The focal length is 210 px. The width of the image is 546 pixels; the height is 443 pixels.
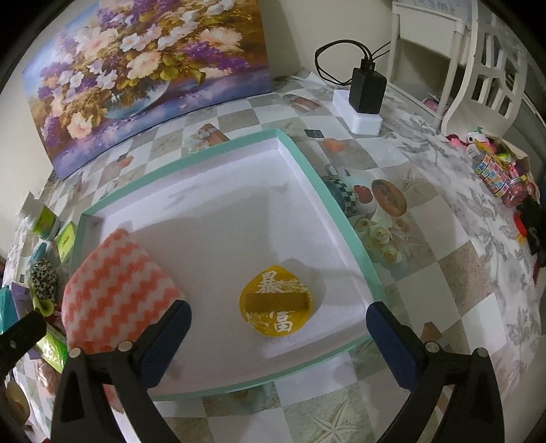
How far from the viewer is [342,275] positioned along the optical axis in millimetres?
167

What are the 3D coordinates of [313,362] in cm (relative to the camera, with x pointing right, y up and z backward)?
(2.5, -8.2, -12.2)

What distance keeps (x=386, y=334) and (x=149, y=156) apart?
1.225 feet

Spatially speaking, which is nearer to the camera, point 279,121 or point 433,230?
point 433,230

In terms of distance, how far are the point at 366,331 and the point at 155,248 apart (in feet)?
0.694

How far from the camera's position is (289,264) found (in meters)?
0.175

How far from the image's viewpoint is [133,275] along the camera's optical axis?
138mm

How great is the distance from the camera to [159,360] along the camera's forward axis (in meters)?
0.067

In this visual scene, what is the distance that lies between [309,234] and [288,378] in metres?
0.124

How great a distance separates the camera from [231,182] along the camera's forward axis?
224 millimetres

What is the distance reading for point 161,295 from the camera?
0.145m

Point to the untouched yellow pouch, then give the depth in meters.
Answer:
(276, 305), 0.143 meters

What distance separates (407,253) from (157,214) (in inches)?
10.70

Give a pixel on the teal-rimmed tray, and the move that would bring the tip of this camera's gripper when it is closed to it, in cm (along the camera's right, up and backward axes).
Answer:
(307, 163), offset (2.9, 11.1, -6.5)

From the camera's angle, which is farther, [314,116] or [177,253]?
[314,116]

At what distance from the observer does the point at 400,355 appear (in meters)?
0.064

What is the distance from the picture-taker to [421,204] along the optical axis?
0.665 ft

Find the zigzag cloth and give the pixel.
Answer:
(115, 296)

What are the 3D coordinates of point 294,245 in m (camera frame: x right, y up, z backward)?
(0.016, -0.005, -0.184)

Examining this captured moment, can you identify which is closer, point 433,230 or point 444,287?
point 444,287
